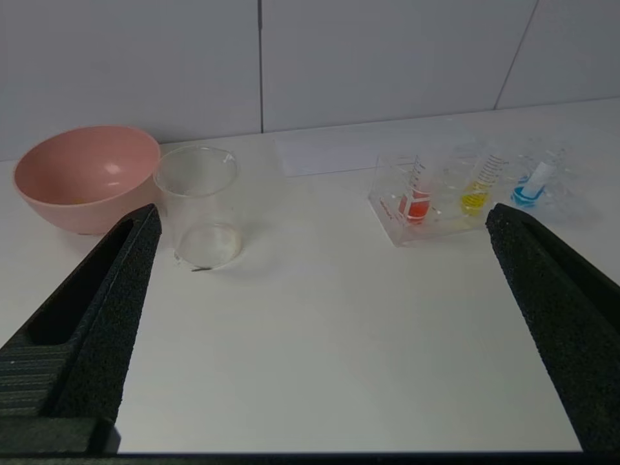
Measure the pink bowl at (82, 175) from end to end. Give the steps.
Physical size ≈ 13.5 cm
Opposite edges: (13, 180), (152, 180)
Size in the image = 152 − 13 = 139 px
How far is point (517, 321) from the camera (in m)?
0.396
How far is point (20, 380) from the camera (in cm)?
6.5
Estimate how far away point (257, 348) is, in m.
0.372
